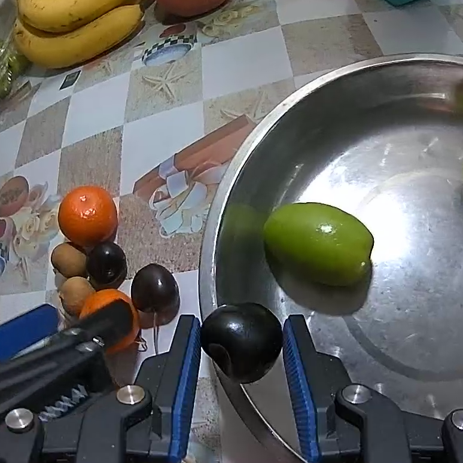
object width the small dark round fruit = 3 cm
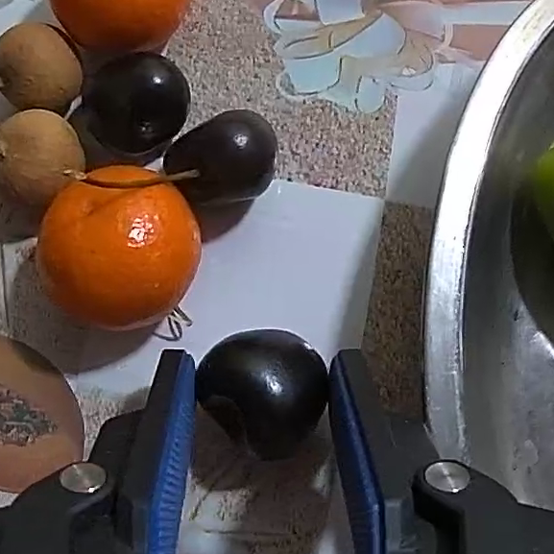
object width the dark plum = 3 cm
